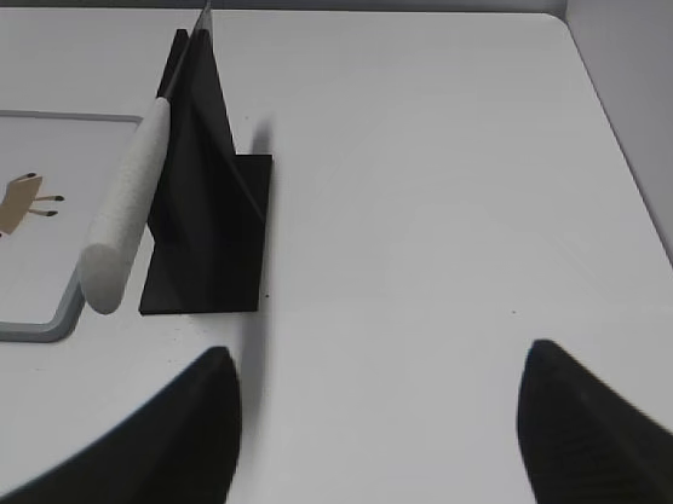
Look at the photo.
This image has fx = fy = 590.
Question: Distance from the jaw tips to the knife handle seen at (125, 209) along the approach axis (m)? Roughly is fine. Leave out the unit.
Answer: 0.15

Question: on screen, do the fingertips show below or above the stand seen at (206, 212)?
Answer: below

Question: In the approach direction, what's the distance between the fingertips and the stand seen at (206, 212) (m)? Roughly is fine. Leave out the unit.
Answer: 0.27

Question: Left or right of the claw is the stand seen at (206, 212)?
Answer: left

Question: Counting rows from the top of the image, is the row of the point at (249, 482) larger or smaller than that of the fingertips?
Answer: larger

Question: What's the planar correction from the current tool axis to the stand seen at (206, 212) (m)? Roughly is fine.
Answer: 0.11 left, 0.05 down

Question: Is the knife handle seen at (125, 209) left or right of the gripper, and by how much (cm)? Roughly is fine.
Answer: 11 left

